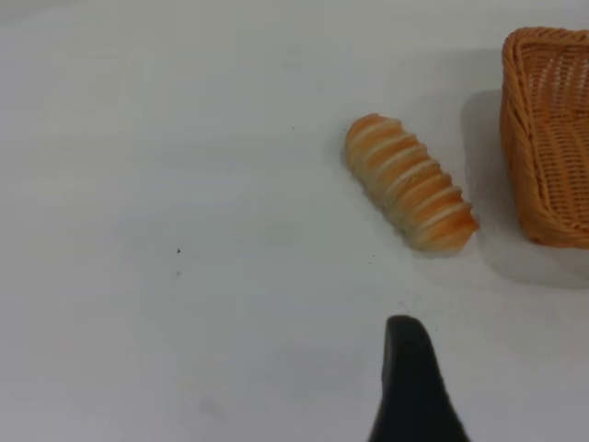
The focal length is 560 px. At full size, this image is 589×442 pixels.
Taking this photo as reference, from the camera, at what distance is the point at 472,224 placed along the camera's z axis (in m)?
0.46

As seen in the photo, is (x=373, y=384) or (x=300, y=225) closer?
(x=373, y=384)

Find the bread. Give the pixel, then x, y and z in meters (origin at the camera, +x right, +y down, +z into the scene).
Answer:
(409, 181), at (0.091, -0.038, 0.472)

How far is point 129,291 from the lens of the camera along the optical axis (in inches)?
18.40

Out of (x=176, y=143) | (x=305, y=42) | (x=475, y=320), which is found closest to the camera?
(x=475, y=320)

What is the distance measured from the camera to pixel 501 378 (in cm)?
44.5

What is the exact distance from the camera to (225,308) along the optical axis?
464mm

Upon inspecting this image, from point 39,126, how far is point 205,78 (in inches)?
6.41

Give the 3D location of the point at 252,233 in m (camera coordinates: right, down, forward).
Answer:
(-0.042, 0.005, 0.493)

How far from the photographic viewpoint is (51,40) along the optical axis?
1.898 feet

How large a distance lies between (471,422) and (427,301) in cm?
9.8

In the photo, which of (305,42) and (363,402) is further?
(305,42)

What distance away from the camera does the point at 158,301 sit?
0.46 meters

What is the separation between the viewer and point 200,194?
1.668ft

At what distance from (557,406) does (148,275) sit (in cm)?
34.0

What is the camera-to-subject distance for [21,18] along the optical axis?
0.59 m

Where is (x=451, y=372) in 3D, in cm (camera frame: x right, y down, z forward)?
(11.8, 11.4, 44.6)

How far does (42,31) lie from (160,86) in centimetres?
14.3
